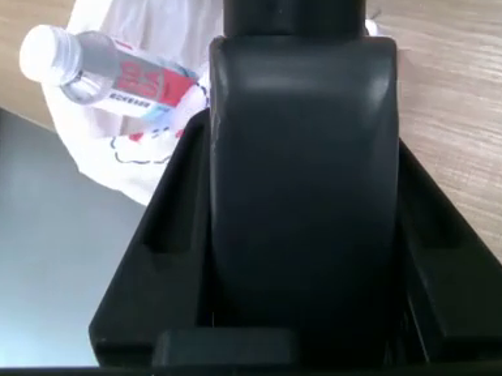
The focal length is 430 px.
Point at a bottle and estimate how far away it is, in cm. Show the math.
Location: (110, 77)
Endpoints: (23, 40), (176, 104)
Apparent size = √((176 − 23)² + (104 − 40)²) = 166 px
Actual size ≈ 12.6 cm
Depth = focal length × actual size ÷ apparent size = 430 × 12.6 ÷ 166 = 32.6 cm
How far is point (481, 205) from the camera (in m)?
0.32
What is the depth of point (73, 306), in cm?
150.9
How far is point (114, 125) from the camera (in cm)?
38.2
